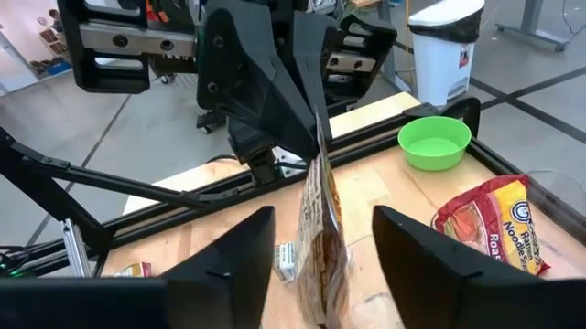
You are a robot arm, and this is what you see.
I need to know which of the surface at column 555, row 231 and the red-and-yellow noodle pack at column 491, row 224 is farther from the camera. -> the surface at column 555, row 231
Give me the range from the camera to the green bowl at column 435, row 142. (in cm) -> 55.7 centimetres
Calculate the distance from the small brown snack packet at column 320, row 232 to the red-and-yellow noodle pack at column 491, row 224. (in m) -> 0.286 metres
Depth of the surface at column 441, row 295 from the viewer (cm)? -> 6.5 centimetres
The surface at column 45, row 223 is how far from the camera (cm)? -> 224.0 centimetres
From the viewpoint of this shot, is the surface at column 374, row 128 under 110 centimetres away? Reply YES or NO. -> YES
